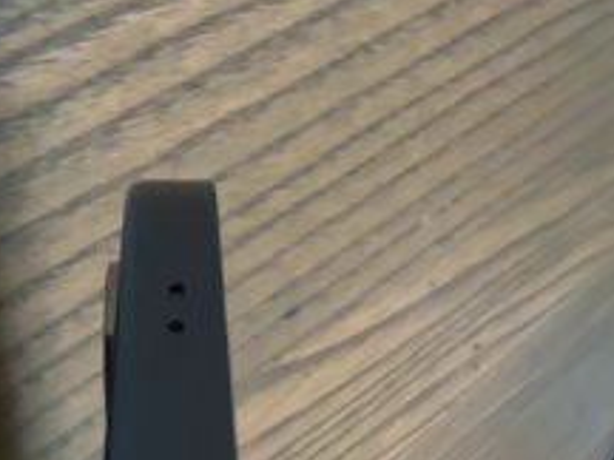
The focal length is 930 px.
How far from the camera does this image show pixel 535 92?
0.689 ft

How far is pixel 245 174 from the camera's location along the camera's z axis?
137 mm

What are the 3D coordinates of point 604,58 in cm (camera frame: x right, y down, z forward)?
(7.0, -4.0, 23.6)

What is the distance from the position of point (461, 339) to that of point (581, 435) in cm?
16.5

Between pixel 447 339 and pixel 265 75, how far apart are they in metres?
0.11

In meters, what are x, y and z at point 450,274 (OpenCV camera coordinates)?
(0.031, 0.010, 0.211)

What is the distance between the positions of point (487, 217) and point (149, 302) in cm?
13.9

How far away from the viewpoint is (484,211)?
214 millimetres

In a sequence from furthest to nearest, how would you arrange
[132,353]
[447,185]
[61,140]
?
[447,185] > [61,140] > [132,353]

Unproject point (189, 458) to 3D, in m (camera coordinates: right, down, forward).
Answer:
(-0.010, 0.019, 0.076)

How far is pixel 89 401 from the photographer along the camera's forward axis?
126mm

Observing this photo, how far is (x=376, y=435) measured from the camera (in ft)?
0.70

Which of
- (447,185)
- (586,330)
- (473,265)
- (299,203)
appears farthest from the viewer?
(586,330)

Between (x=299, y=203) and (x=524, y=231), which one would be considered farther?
(x=524, y=231)

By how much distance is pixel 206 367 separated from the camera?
0.08 meters

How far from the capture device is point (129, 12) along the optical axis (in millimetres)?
108

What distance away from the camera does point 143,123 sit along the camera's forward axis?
0.12m

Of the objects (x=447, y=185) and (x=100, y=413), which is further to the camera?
(x=447, y=185)

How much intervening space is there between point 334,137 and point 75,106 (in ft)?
0.18

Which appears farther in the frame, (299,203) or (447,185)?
(447,185)

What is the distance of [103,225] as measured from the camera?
0.12 meters

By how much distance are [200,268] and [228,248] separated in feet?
0.15
